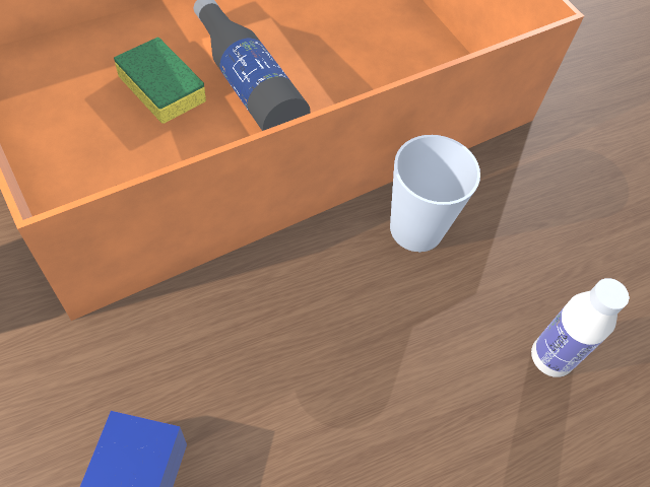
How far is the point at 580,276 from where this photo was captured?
29.69 inches

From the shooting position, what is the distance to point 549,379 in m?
0.69

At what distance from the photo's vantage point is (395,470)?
2.069ft

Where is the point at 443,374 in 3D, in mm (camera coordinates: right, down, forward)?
(120, 133, 682)

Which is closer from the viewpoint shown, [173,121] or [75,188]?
[75,188]

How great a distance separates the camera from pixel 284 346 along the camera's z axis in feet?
2.25

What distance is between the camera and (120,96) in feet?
2.74

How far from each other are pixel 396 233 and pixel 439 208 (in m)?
0.10

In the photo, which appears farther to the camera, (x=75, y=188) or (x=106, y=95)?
(x=106, y=95)

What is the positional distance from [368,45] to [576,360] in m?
0.50

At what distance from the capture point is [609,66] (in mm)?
936

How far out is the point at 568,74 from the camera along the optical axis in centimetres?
92.1

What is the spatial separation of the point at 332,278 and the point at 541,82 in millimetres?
346

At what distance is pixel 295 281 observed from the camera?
726 millimetres

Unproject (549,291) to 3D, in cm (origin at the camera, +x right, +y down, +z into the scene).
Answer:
(24.9, 5.3, 74.1)

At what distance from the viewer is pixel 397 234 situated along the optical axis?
0.74 meters

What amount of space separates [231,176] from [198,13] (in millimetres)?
341

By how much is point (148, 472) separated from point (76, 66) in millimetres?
525

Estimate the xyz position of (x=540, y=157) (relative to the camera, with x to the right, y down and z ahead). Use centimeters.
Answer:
(27.0, -10.7, 84.0)

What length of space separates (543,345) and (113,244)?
0.42 metres
